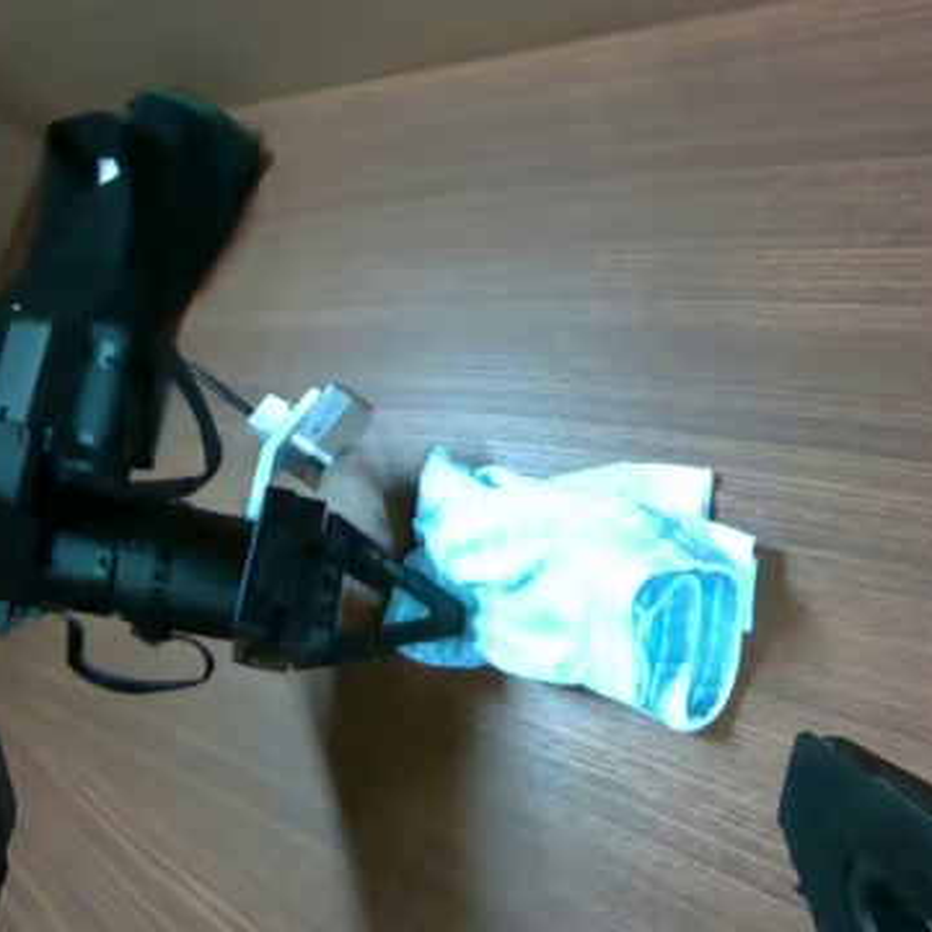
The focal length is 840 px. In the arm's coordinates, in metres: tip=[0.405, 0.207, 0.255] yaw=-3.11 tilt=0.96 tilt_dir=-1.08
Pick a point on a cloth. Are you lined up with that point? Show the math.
Cloth: pixel (604, 583)
Where the gripper would land if it went straight down: (812, 805)
Error right in the image ≈ -0.054 m
Error up in the image ≈ 0.079 m
Image right, in the arm's axes = (cos(yaw), sin(yaw)) = (cos(-3.11), sin(-3.11)) = (-1.000, -0.032)
Image up, in the arm's axes = (-sin(yaw), cos(yaw)) = (0.032, -1.000)
Move = error right × image right + error up × image up = -0.054 × (-1.000, -0.032) + 0.079 × (0.032, -1.000) = (0.057, -0.077) m
Target = tip + move = (0.405, 0.207) + (0.057, -0.077) = (0.462, 0.130) m
Length of the move = √(0.057² + (-0.077)²) = 0.096 m
Lined up (within 0.02 m)? 0.096 ≥ 0.02, so no
